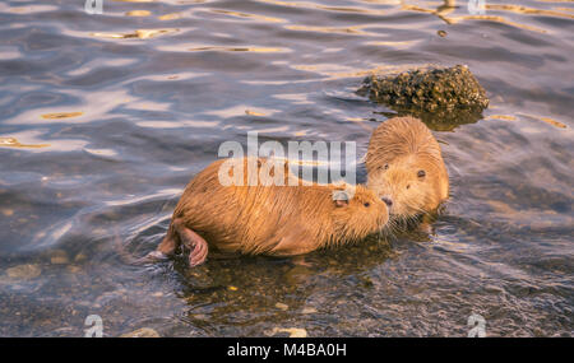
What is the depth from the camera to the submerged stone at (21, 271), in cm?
505.1
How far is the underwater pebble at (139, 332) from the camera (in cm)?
435.9
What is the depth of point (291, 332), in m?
4.430
